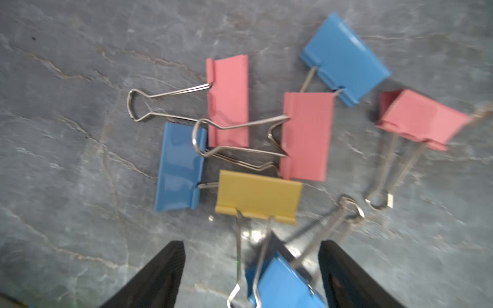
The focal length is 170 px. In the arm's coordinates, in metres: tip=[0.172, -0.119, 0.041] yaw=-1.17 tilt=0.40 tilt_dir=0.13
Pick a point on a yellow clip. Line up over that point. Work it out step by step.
Yellow clip: pixel (264, 197)
Spot straight below the gripper: (243, 220)
Error right in the picture ≈ 0.012 m
Error up in the picture ≈ 0.023 m
Picture right, in the arm's axes = (cos(yaw), sin(yaw)) = (cos(-1.17), sin(-1.17)) = (0.390, -0.921)
Picture up, in the arm's axes = (-sin(yaw), cos(yaw)) = (0.921, 0.390)
Move = error right · picture right + error up · picture up = 0.012 · (0.390, -0.921) + 0.023 · (0.921, 0.390) = (0.026, -0.002) m
New position = tip + move = (0.172, -0.119) + (0.026, -0.002) = (0.198, -0.121) m
Length of the move = √(0.026² + (-0.002)²) = 0.026 m
Lined up already (within 0.02 m)? 0.026 ≥ 0.02, so no
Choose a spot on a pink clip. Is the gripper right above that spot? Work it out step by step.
Pink clip: pixel (413, 116)
Spot straight below the gripper: (243, 220)
Error right in the picture ≈ 0.115 m
Error up in the picture ≈ 0.071 m
Picture right, in the arm's axes = (cos(yaw), sin(yaw)) = (cos(-1.17), sin(-1.17)) = (0.390, -0.921)
Picture up, in the arm's axes = (-sin(yaw), cos(yaw)) = (0.921, 0.390)
Move = error right · picture right + error up · picture up = 0.115 · (0.390, -0.921) + 0.071 · (0.921, 0.390) = (0.110, -0.078) m
New position = tip + move = (0.172, -0.119) + (0.110, -0.078) = (0.282, -0.197) m
Length of the move = √(0.110² + (-0.078)²) = 0.135 m
Lined up (within 0.02 m)? 0.135 ≥ 0.02, so no
